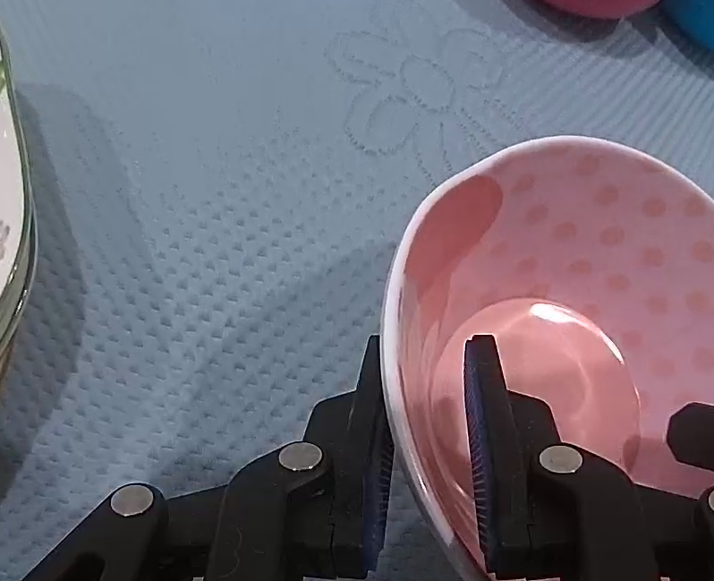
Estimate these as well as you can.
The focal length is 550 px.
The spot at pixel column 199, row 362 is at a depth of 168 mm.
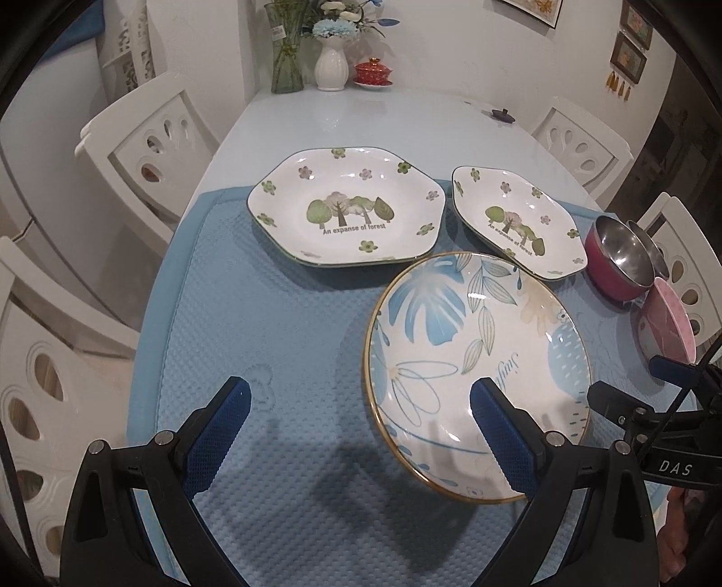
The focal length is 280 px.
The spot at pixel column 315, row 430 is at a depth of 169 mm.
